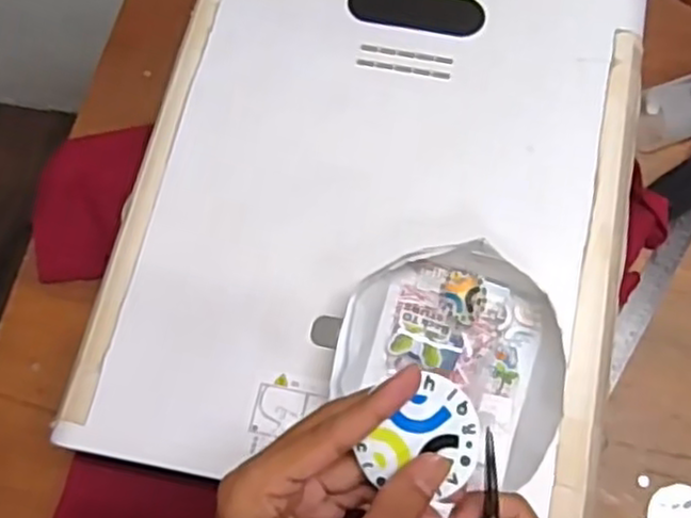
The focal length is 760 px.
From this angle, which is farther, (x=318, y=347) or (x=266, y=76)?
(x=266, y=76)

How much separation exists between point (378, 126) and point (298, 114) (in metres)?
0.070

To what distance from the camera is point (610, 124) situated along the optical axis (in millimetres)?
618

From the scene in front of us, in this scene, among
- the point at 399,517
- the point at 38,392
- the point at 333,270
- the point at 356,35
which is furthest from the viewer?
the point at 38,392

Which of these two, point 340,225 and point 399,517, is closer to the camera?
point 399,517

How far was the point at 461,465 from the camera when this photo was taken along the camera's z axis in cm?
33.9

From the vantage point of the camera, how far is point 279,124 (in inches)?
25.46

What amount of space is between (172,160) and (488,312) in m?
0.291

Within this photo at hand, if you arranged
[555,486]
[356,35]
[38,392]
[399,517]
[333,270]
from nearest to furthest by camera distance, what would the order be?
1. [399,517]
2. [555,486]
3. [333,270]
4. [356,35]
5. [38,392]

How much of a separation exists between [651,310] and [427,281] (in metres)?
0.287

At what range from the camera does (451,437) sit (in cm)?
34.0

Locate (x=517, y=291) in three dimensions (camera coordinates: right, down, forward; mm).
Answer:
(131, 25, 570)

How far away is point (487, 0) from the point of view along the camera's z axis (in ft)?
2.174

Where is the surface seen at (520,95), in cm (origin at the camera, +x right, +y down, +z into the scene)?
(14.9, -13.9, 62.8)

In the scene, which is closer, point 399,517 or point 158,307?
point 399,517

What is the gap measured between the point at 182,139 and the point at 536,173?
0.298m

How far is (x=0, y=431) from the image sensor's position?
0.736 metres

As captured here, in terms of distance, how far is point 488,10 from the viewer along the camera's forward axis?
0.658m

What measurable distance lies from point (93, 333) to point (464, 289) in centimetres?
28.9

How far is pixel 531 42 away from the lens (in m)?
0.645

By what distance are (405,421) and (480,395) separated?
0.225 m

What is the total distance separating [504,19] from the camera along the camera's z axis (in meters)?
0.654

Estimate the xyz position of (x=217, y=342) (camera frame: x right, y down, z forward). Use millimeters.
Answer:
(-99, 64, 593)
